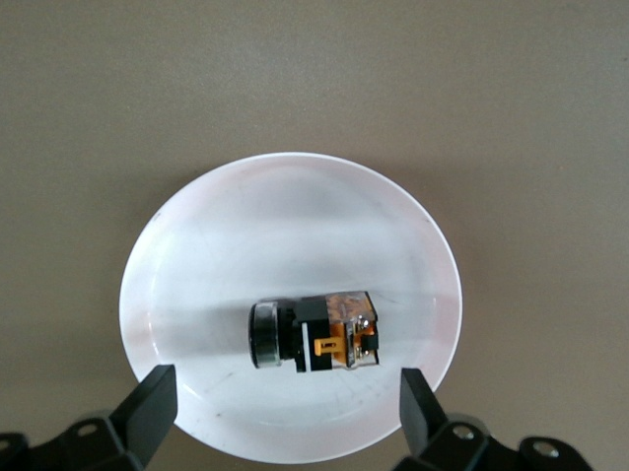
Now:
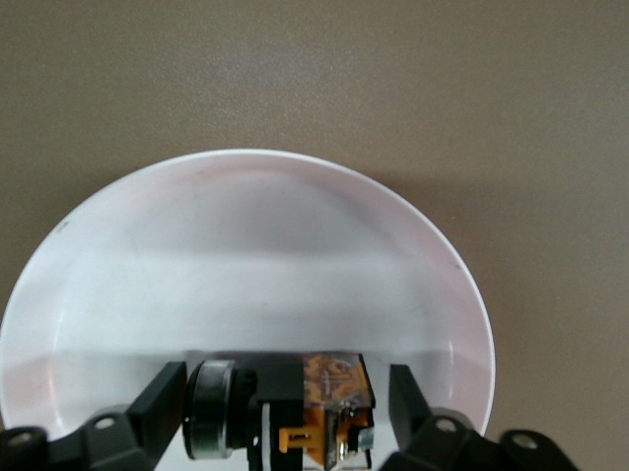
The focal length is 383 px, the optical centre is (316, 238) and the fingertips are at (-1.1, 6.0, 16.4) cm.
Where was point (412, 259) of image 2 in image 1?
[397, 220]
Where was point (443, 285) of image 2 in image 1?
[420, 236]
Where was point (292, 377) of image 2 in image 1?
[319, 307]
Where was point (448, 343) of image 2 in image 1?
[427, 279]
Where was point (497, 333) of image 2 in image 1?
[464, 269]
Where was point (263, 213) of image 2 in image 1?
[288, 195]
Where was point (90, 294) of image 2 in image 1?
[171, 264]
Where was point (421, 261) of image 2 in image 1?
[404, 220]
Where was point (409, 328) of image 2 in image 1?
[399, 270]
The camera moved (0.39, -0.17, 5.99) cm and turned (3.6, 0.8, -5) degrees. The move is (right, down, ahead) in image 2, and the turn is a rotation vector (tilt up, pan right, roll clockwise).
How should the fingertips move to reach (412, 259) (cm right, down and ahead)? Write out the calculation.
In image 1: (397, 220)
Lens distortion: small
Without the rotation = (397, 220) rotated by (-3.6, -0.8, 5) degrees = (392, 251)
Parallax in x = 392 - 412 = -20 px
Pixels from centre = 392 - 316 = 76 px
Depth = (focal length * move right - pixels from centre * move ahead) / parallax = (383 * 0.39 - 76 * 5.99) / (-20) = (149.37 - 455.24) / (-20) = -305.87 / (-20) = 15.3 cm
Right of the camera = (x - centre x) * depth / focal length = (412 - 316) * 15.3 / 383 = 3.8 cm
Down from the camera = (y - centre y) * depth / focal length = (259 - 238) * 15.3 / 383 = 0.8 cm
From the fingertips = (right, down, depth) - fingertips = (3.8, 0.8, 15.3) - (-1.1, 6.0, 16.4) = (4.9, -5.2, -1.1) cm
Between the fingers? no
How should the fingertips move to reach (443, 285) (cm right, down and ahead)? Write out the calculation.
In image 1: (420, 236)
Lens distortion: small
Without the rotation = (420, 236) rotated by (-3.6, -0.8, 5) degrees = (413, 269)
Parallax in x = 413 - 443 = -30 px
Pixels from centre = 413 - 316 = 97 px
Depth = (focal length * move right - pixels from centre * move ahead) / parallax = (383 * 0.39 - 97 * 5.99) / (-30) = (149.37 - 581.03) / (-30) = -431.66 / (-30) = 14.4 cm
Right of the camera = (x - centre x) * depth / focal length = (443 - 316) * 14.4 / 383 = 4.8 cm
Down from the camera = (y - centre y) * depth / focal length = (285 - 238) * 14.4 / 383 = 1.8 cm
From the fingertips = (right, down, depth) - fingertips = (4.8, 1.8, 14.4) - (-1.1, 6.0, 16.4) = (5.9, -4.2, -2.0) cm
Between the fingers? no
